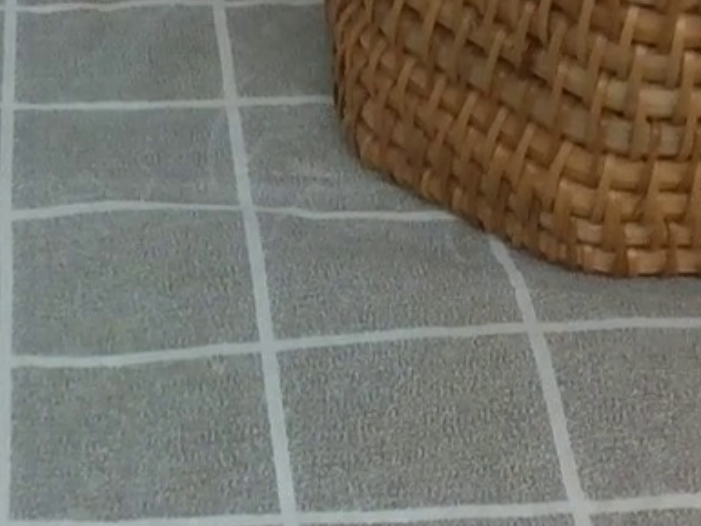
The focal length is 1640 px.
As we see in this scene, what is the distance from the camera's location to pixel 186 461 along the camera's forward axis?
0.288 m

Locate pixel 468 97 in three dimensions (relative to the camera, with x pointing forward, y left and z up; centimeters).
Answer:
(32.7, -2.2, 3.2)

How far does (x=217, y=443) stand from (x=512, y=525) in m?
0.053

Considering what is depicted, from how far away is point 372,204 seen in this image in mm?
347

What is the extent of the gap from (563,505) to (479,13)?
0.094 m

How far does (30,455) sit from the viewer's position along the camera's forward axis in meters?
0.286

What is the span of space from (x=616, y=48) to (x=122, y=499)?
11.8 centimetres

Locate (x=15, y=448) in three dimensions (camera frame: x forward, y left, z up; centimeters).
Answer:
(28.7, 5.9, -3.3)

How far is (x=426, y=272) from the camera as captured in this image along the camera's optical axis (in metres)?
0.332

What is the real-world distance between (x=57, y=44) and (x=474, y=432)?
0.484ft

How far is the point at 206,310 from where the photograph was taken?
0.318m

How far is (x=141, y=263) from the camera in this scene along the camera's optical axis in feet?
1.076

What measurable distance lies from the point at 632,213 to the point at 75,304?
10.7 cm

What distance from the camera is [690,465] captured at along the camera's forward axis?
299 mm

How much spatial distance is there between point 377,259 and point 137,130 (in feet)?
0.215

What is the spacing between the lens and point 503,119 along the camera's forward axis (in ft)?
1.063

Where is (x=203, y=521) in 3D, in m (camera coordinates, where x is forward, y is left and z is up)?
(0.278, 0.025, -0.044)

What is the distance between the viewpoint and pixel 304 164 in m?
0.356
